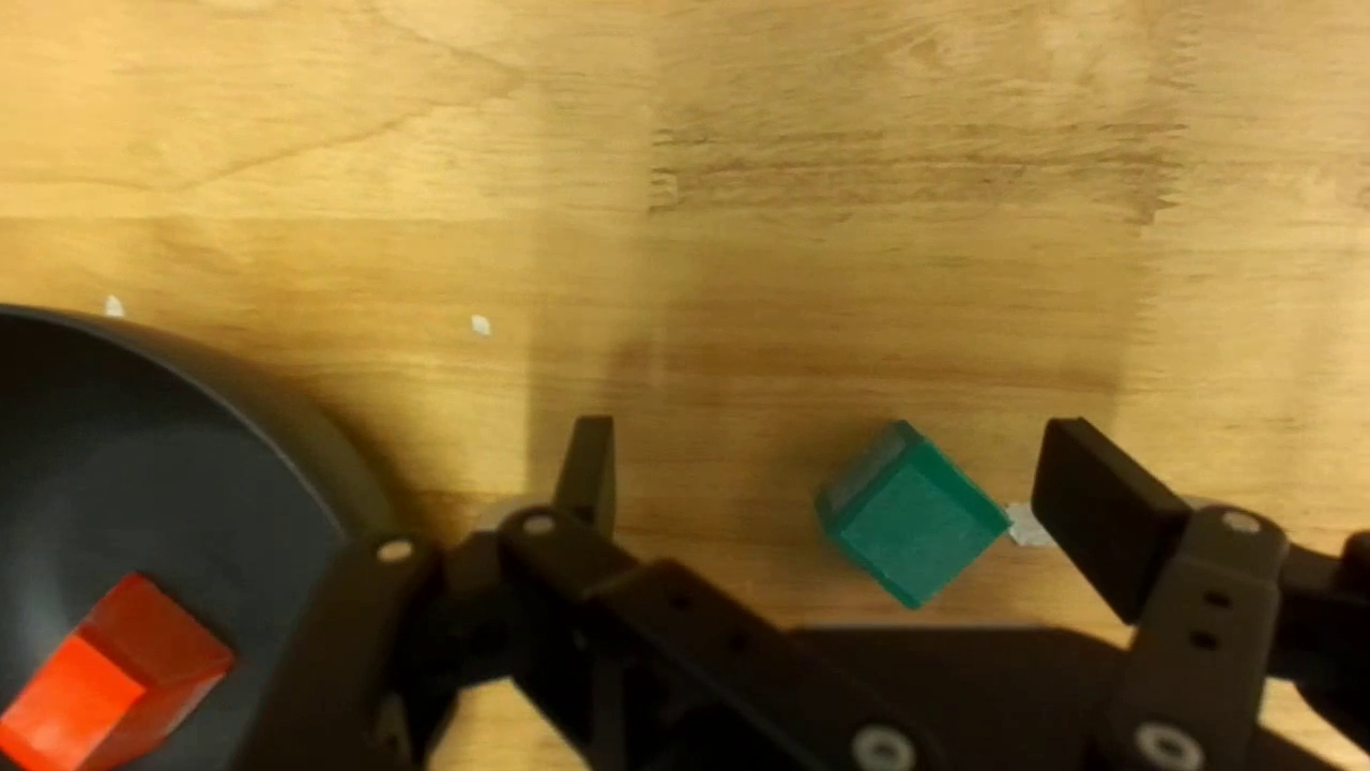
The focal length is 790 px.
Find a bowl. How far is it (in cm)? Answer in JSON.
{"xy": [202, 472], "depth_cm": 23.0}
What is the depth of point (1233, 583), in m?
0.094
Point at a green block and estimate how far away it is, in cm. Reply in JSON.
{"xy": [915, 526], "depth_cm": 19.5}
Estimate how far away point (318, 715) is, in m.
0.079
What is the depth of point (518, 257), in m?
0.214
